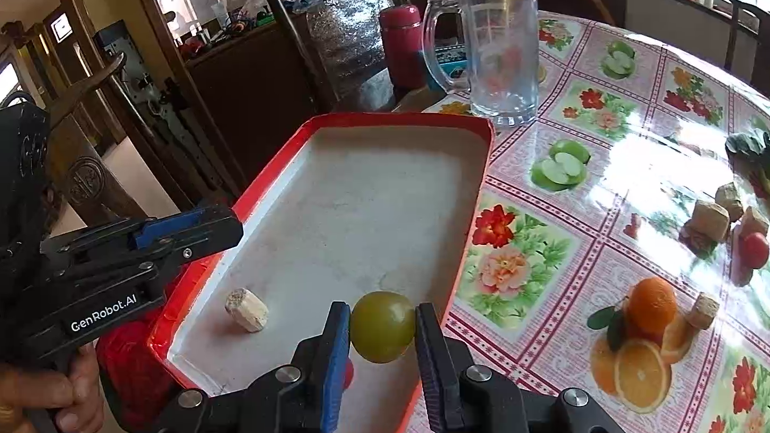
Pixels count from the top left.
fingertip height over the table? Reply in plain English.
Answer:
To bring its tips level with the table, the hand must descend 73 mm.
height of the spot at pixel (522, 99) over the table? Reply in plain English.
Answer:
Relative to the table, the height of the spot at pixel (522, 99) is 27 mm.
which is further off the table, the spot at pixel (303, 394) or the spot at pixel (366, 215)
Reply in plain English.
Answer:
The one that's higher is the spot at pixel (303, 394).
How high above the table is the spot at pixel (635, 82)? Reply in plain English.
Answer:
The spot at pixel (635, 82) is 24 mm above the table.
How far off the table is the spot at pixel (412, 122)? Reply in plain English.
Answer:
The spot at pixel (412, 122) is 20 mm above the table.
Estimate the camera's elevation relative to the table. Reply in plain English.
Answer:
The camera is 191 mm above the table.
